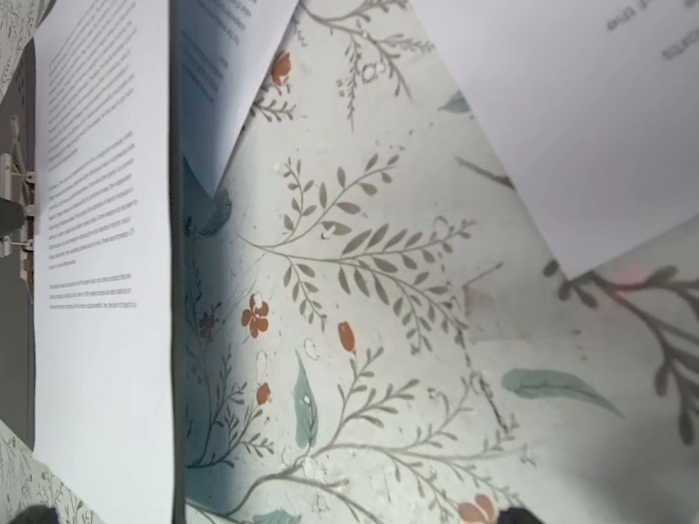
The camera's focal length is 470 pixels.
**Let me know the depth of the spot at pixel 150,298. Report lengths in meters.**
0.198 meters.

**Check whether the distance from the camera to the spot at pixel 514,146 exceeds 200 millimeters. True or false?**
False.

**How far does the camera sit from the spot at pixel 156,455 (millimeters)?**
191 millimeters.

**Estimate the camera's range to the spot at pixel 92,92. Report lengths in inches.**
9.7 inches.

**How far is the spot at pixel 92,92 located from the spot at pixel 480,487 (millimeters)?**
260 millimeters.

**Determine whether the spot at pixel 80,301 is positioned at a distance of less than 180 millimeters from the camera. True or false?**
False.

